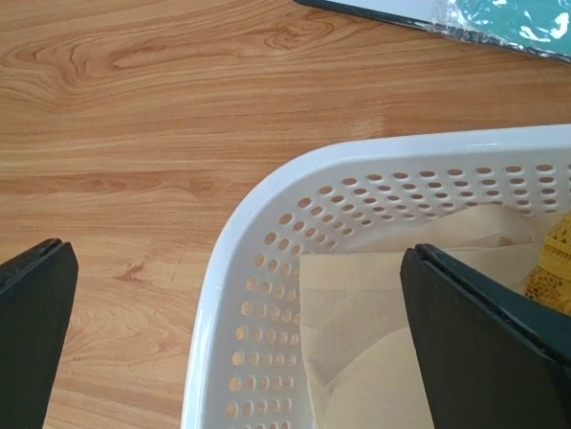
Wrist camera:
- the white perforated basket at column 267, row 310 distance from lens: 30 cm
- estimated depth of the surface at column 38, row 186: 45 cm
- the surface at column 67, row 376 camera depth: 41 cm
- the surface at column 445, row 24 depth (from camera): 33 cm
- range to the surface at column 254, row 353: 30 cm
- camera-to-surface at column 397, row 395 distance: 28 cm
